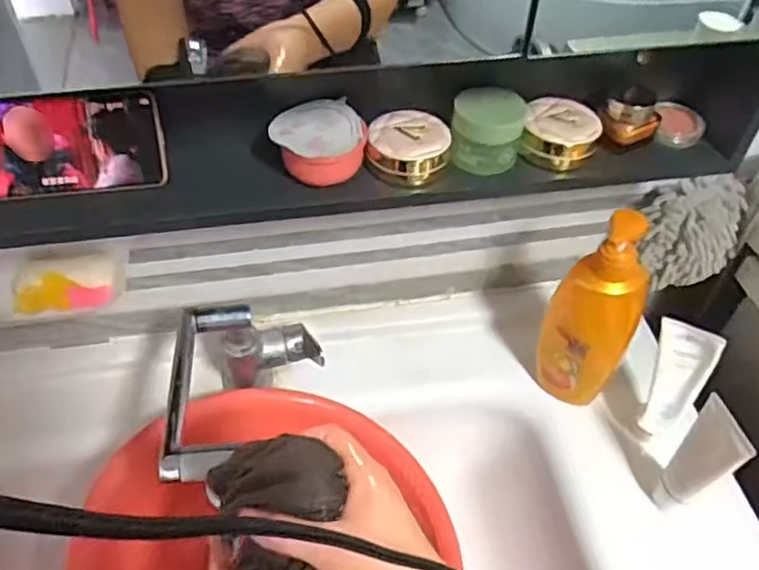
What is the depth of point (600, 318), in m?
0.660
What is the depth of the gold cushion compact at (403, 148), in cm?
58.8
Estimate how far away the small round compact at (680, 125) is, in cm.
62.0
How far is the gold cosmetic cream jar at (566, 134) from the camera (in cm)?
60.3
